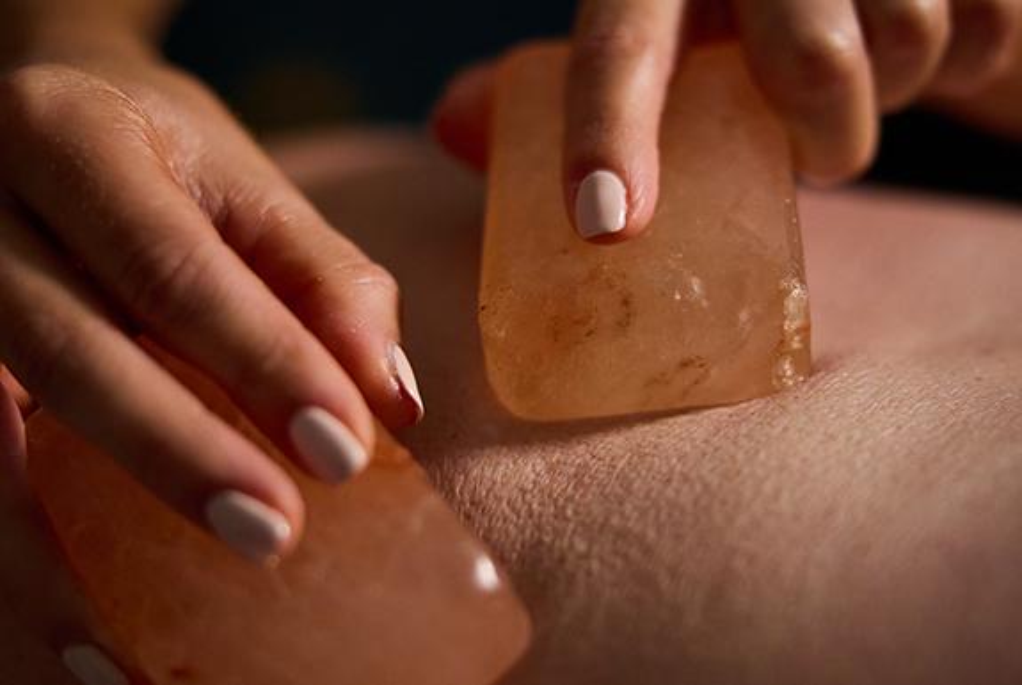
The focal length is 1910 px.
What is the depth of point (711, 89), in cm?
40.1
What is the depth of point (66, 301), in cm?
33.3
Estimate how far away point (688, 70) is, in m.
0.407
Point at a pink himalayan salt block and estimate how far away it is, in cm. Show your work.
Pixel: (654, 280)
Edges: (569, 419), (736, 48)
Size in pixels = √((736 - 569)² + (419 - 48)²) = 407 px
Real size ≈ 7.6 cm
Distance from the camera = focal length × real size / size in pixels = 1910 × 7.6 / 407 = 35.7 cm
